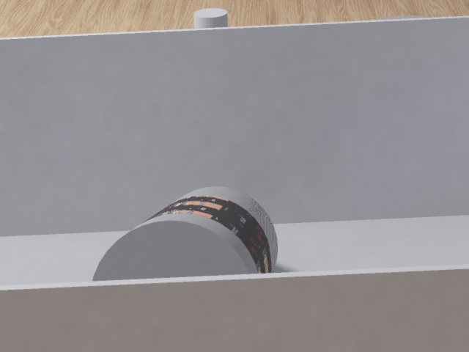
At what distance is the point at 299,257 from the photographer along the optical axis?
0.936 meters

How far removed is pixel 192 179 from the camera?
0.974 metres

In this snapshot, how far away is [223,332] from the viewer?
1.882 feet

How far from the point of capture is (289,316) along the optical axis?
22.46 inches

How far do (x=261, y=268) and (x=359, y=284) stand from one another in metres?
0.138

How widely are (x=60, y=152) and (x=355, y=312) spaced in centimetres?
44.7

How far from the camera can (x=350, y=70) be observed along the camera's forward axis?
939mm

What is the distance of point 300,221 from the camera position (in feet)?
3.251

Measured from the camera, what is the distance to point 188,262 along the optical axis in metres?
0.634

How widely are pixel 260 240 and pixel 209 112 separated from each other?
229 mm

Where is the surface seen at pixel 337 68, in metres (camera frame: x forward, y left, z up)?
(0.938, -0.080, 0.083)

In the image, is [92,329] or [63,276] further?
[63,276]

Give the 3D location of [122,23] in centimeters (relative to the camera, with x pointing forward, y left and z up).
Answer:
(154.7, 14.3, 19.5)

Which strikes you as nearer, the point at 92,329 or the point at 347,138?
the point at 92,329

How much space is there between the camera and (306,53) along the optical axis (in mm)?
933

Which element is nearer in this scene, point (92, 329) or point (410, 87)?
point (92, 329)

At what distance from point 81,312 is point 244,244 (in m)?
0.131

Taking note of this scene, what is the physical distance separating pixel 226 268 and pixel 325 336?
3.12 inches

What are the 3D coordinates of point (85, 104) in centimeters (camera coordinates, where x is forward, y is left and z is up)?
(94.7, 11.6, 5.6)

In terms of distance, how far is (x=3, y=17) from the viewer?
1593mm

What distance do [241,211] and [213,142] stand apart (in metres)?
0.203
